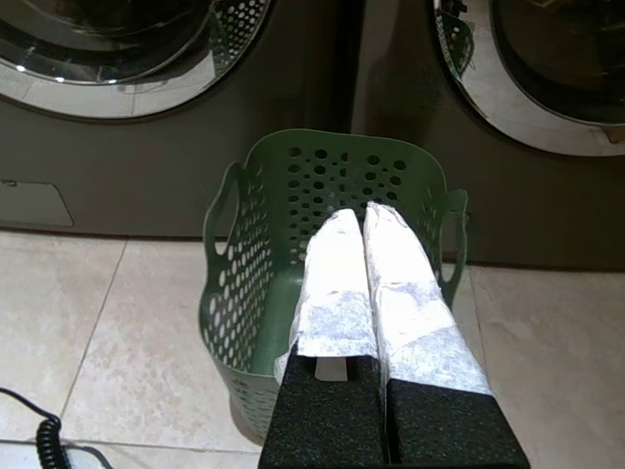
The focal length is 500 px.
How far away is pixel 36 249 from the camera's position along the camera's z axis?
95.9cm

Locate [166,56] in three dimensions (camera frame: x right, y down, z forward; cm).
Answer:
(-19.6, -23.9, 68.0)

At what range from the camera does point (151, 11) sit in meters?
0.65

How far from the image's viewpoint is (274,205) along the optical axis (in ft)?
2.65

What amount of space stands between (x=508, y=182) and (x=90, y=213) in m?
0.73

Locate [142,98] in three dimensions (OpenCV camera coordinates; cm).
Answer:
(-24.3, -19.3, 72.4)

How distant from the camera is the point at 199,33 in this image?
0.66 metres

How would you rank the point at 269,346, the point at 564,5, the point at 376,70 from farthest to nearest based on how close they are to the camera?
the point at 269,346, the point at 376,70, the point at 564,5

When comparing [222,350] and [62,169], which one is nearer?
[222,350]

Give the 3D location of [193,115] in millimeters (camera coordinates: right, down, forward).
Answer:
(-178, -178, 758)

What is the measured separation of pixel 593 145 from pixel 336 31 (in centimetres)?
39.9

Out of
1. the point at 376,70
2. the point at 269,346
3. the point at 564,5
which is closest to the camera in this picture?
the point at 564,5

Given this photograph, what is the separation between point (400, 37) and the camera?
2.116 feet

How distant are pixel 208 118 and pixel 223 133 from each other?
3.4 cm

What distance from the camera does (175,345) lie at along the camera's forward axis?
0.84m

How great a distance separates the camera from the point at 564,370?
83.3 cm

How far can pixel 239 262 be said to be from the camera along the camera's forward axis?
67.3 cm

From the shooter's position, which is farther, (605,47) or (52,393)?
(52,393)

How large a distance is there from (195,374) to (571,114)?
672 millimetres

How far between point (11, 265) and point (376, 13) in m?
0.78

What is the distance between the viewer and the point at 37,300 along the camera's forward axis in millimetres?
885

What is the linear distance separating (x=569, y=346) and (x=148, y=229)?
78.7 centimetres

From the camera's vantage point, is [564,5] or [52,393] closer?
[564,5]
